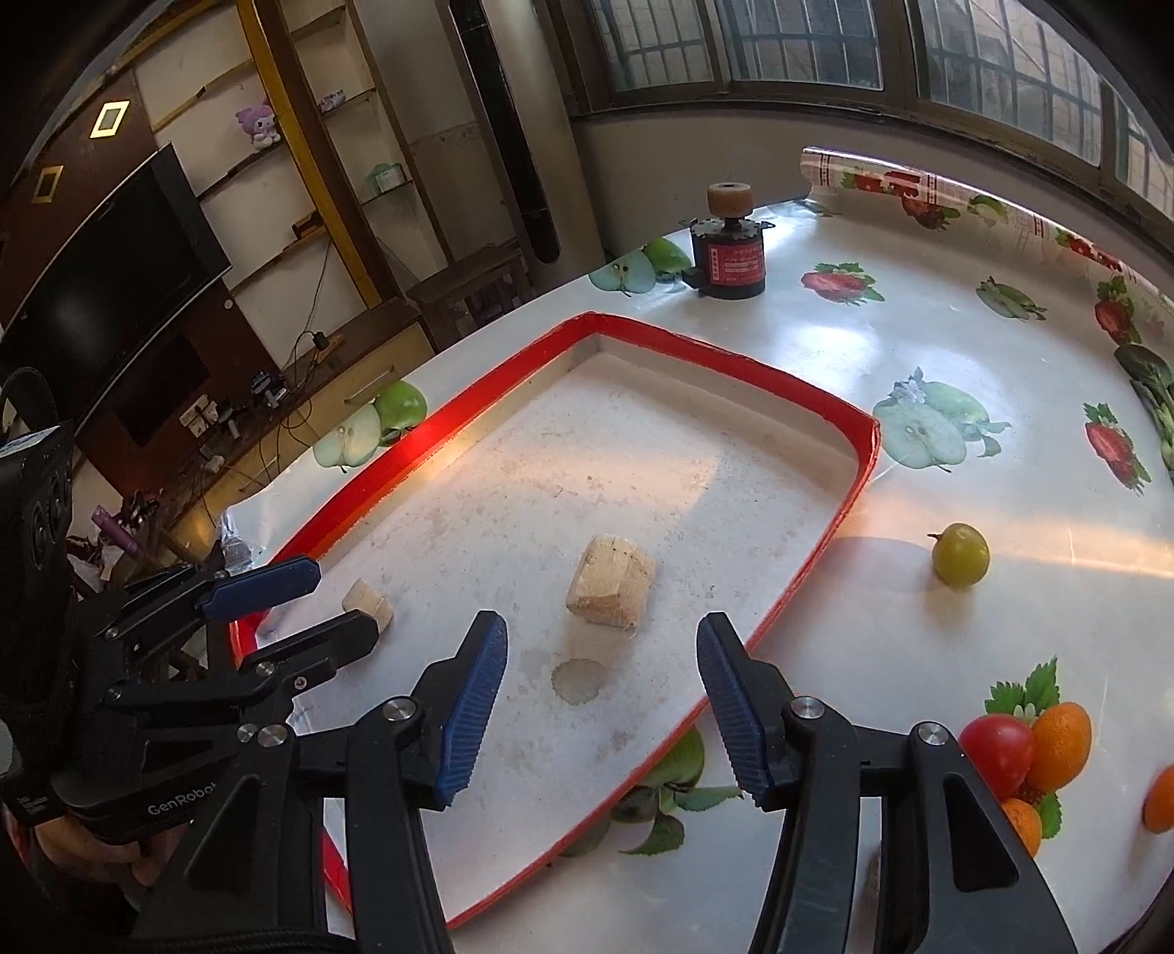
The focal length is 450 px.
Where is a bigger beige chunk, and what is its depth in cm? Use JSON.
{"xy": [613, 577], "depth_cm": 16.2}
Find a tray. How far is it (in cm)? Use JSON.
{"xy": [670, 442], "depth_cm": 23.4}
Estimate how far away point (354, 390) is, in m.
1.51
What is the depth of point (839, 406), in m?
0.19
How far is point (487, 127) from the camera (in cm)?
128.2
